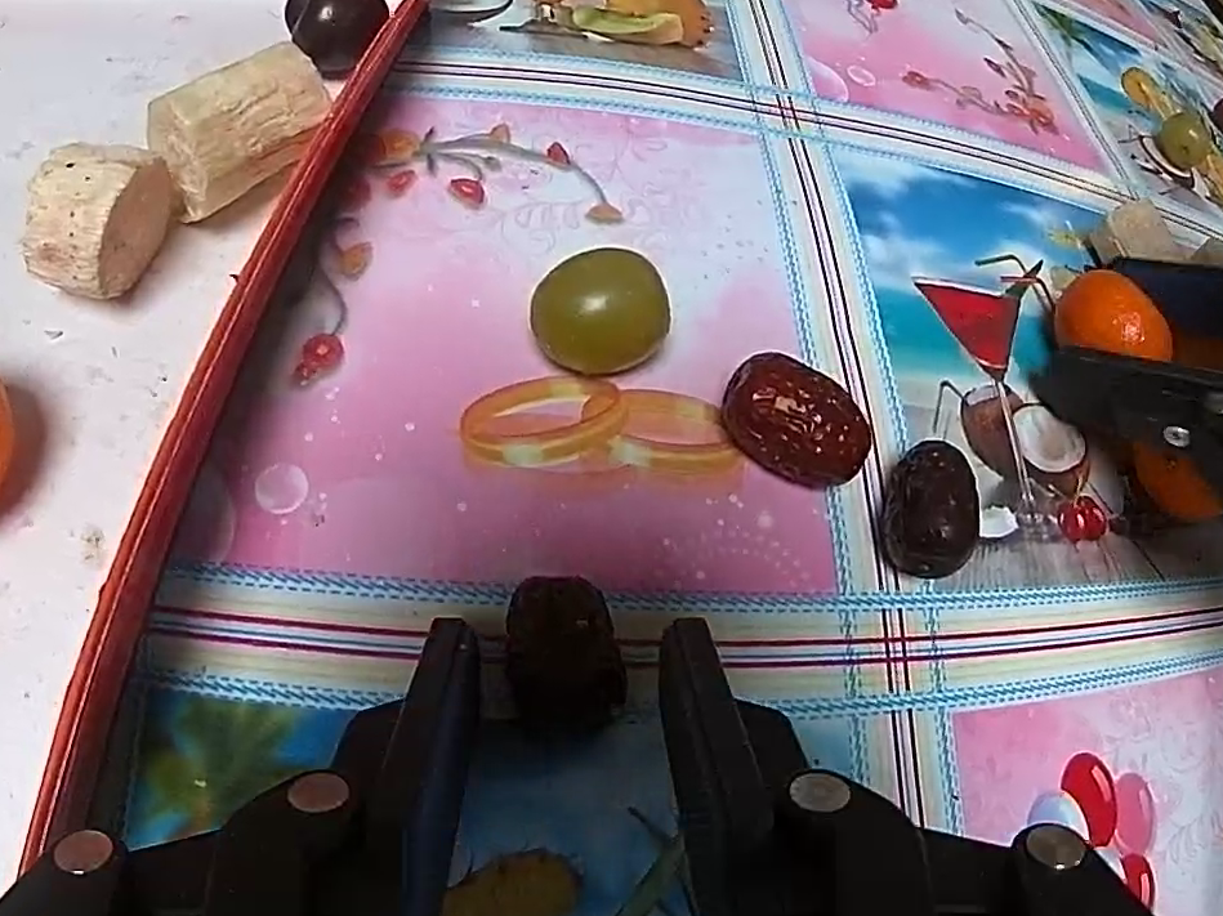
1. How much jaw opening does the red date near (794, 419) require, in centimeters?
about 2.2 centimeters
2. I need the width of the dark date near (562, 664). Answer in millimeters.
about 18 millimeters
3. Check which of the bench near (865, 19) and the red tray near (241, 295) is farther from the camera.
the bench
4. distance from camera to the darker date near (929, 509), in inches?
about 5.3 inches
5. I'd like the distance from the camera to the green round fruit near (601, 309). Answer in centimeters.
about 14.4 centimeters
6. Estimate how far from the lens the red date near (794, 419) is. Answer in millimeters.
about 141 millimeters
